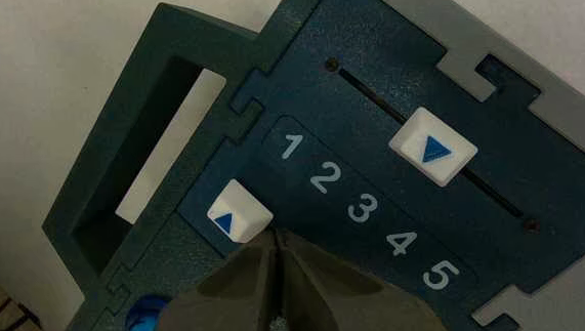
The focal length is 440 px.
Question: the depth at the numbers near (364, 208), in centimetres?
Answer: 13.8 centimetres

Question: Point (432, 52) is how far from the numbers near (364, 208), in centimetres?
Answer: 4.9 centimetres

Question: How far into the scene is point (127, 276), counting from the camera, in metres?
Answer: 0.175 metres

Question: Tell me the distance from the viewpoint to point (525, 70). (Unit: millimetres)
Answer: 119 millimetres

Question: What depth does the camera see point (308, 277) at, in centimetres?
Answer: 9.9 centimetres

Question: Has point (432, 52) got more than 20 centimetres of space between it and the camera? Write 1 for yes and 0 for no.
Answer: 0

